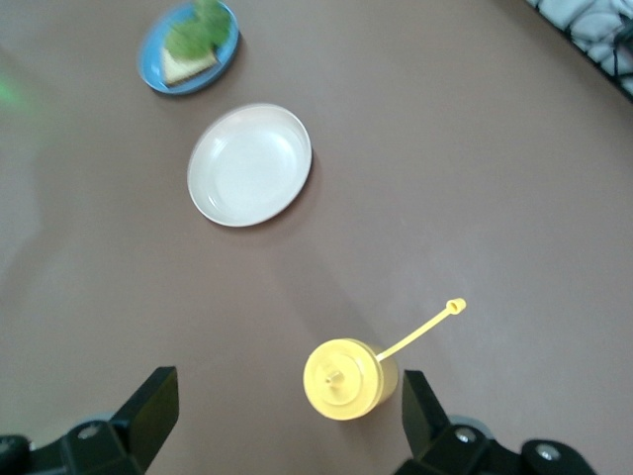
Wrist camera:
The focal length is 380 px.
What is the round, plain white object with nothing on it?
It is an empty white plate or shallow dish.
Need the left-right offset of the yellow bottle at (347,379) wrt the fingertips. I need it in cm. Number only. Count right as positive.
3.4
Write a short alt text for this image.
A robot gripper hovers over a table set with two plates and a yellow container.
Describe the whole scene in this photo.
A smooth grey-brown surface is seen from above, with a few tableware-like items spread across it and two black gripper fingers reaching in from the bottom edge. There is a white dish, a blue plate with a pale piece topped by something leafy and green, and a yellow lidded container with a thin stick-like part. Some dark cables show in the top right corner, and a faint green glow appears at the left.
